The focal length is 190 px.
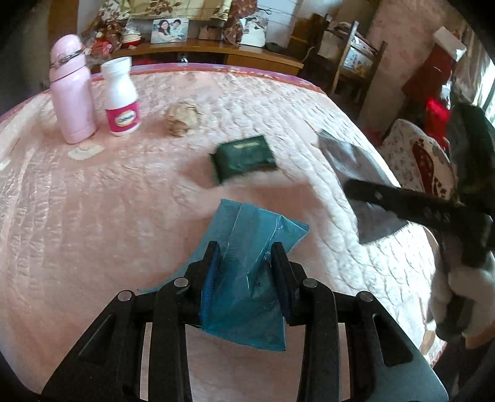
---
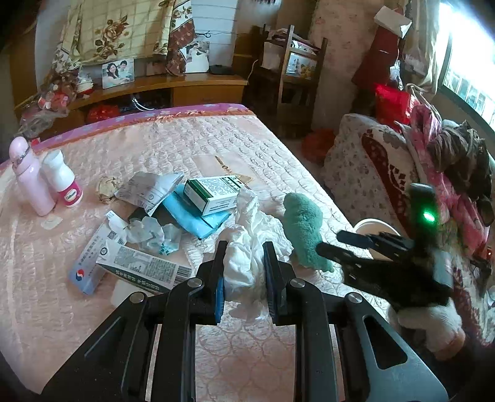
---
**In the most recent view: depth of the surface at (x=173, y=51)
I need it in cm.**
89.6 cm or so.

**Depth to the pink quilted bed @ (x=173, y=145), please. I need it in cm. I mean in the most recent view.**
Roughly 41.5 cm.

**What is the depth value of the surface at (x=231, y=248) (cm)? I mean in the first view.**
Close to 11.6 cm.

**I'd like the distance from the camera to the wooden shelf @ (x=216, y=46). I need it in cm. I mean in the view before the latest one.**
About 90.1 cm.

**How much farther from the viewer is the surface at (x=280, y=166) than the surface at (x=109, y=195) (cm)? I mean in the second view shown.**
15.7 cm behind.

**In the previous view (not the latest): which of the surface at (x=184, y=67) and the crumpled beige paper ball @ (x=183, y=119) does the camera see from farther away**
Farther: the surface at (x=184, y=67)

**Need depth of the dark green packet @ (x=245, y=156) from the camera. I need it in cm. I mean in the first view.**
Roughly 20.1 cm from the viewpoint.

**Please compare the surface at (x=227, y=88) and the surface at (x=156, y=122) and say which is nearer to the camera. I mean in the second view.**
The surface at (x=156, y=122), by the look of it.

